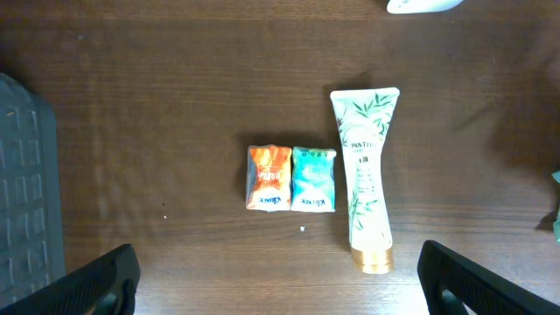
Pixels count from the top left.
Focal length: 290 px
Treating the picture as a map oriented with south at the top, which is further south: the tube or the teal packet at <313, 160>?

the tube

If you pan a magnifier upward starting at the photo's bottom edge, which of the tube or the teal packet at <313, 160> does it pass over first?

the teal packet

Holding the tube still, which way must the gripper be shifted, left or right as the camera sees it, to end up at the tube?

right

